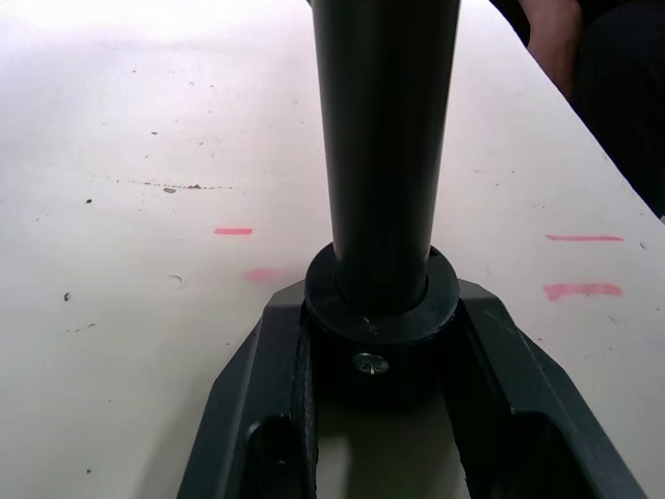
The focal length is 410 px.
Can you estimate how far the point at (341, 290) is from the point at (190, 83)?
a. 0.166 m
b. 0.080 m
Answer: a
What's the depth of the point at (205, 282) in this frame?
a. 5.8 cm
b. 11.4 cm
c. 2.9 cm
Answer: b
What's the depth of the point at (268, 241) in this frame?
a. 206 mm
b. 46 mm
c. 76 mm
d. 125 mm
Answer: d
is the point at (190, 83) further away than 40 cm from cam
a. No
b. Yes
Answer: a
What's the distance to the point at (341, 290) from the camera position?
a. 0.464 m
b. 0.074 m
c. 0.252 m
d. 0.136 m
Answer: b
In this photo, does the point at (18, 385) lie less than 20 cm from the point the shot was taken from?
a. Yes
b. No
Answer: a
